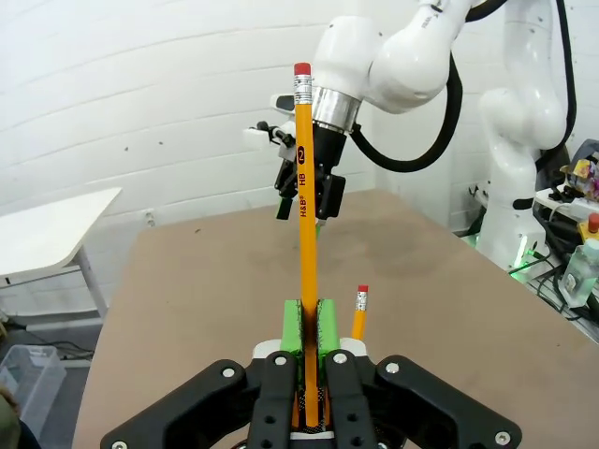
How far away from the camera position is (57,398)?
139.0 cm

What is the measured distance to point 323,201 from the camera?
0.453 m

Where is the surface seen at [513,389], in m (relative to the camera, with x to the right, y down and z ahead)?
(0.216, 0.163, 0.265)

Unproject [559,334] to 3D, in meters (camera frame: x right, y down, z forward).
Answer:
(0.319, 0.131, 0.313)

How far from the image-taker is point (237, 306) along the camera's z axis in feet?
1.448

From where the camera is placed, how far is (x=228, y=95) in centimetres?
149.5

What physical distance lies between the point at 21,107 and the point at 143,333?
1.683 m

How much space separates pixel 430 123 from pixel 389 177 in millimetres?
383

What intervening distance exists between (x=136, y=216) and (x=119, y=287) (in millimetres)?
1256

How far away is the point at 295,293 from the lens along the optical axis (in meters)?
0.458

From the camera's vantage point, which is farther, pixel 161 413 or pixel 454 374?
pixel 454 374

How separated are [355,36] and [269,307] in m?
0.383

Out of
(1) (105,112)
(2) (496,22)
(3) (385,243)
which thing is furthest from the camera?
(2) (496,22)

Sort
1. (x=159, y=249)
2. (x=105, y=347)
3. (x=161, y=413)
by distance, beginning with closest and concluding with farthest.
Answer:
(x=161, y=413), (x=105, y=347), (x=159, y=249)

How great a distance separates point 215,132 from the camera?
1.548 meters

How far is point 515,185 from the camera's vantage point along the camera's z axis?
593mm

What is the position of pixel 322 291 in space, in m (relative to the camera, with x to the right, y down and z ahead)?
(0.033, 0.088, 0.459)

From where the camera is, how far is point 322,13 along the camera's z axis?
1.428 metres

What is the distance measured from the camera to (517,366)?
11.39 inches

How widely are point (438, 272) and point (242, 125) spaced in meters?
1.311

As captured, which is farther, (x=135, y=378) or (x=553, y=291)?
(x=553, y=291)

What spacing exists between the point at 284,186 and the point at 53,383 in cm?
194.0

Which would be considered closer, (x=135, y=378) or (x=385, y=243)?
(x=135, y=378)
